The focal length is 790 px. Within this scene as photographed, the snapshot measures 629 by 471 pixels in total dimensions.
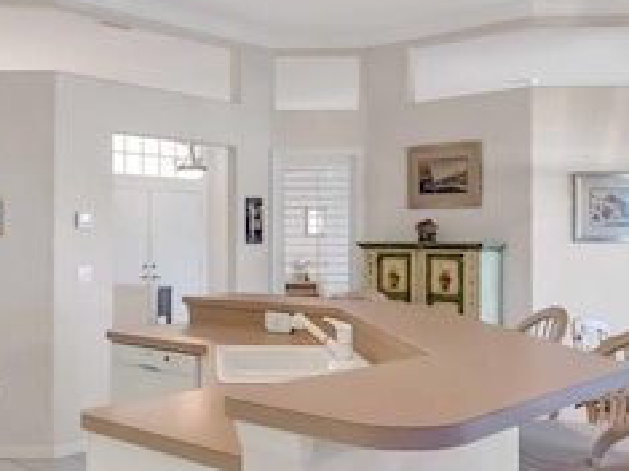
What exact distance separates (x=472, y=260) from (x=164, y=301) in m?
2.65

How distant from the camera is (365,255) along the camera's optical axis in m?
6.04

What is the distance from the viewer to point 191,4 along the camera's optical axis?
5344 millimetres

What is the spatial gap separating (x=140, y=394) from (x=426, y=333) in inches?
64.6

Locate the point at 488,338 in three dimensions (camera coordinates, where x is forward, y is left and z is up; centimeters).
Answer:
(262, -53, -32)

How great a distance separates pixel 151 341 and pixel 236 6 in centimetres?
277

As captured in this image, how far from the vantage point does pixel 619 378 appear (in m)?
2.01

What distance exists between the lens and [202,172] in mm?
6745

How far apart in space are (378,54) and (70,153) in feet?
8.87

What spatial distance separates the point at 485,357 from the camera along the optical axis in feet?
7.11

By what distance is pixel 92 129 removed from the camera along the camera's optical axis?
4916mm

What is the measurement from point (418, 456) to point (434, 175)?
4343 mm

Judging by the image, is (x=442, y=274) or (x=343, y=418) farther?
(x=442, y=274)

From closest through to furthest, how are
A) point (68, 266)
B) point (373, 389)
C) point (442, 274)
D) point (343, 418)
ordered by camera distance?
point (343, 418) < point (373, 389) < point (68, 266) < point (442, 274)

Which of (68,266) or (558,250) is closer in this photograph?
(68,266)

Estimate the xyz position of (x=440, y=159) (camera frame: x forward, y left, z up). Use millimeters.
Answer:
(6022, -876, 565)

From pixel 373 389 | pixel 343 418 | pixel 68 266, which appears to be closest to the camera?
pixel 343 418

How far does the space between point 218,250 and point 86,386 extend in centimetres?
233

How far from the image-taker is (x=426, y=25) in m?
6.05

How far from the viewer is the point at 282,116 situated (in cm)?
633

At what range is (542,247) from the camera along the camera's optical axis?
5.65 metres

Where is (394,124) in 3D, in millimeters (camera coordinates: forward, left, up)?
(6257, -573, 861)
